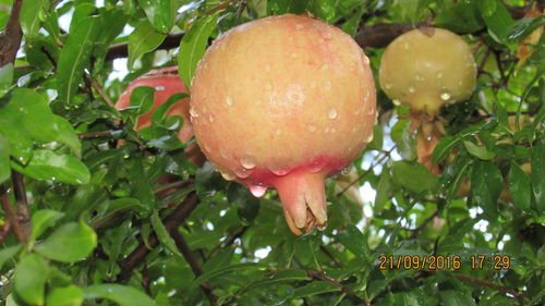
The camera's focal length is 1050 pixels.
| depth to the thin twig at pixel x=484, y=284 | 60.3 cm. |
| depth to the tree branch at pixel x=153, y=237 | 68.7 cm. |
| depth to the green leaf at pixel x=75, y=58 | 56.0 cm. |
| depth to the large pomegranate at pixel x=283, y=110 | 47.5 cm. |
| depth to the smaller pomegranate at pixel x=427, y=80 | 69.3 cm. |
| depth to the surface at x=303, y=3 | 53.6 cm. |
